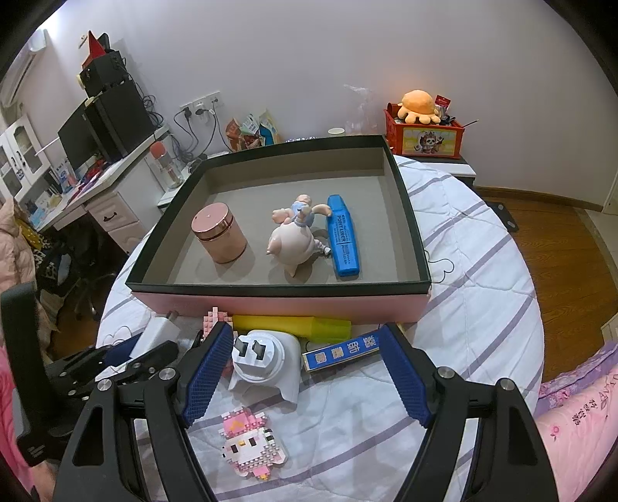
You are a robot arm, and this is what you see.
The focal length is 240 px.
<question>If this image were split down the middle into two tiles, which tile would lack the part of the box at x=172, y=274, left or right?</question>
<answer>right</answer>
<question>If you had to point to where the jar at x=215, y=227 isn't, would you point right or left of centre?</question>
<answer>right</answer>
